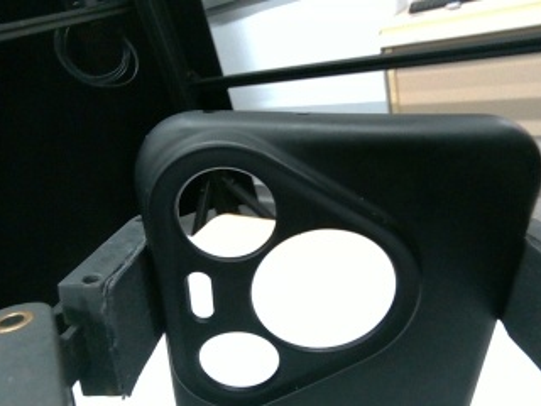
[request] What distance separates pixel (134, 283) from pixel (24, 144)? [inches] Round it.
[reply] 54 inches
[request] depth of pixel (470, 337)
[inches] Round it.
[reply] 3 inches
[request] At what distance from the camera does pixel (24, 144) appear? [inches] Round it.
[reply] 48 inches
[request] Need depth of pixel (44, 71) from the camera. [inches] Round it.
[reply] 48 inches
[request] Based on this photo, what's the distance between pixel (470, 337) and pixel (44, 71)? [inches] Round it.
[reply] 58 inches
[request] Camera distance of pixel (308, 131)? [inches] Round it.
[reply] 3 inches
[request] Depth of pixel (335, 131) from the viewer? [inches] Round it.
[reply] 3 inches
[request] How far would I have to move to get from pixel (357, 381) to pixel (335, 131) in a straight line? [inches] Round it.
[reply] 2 inches
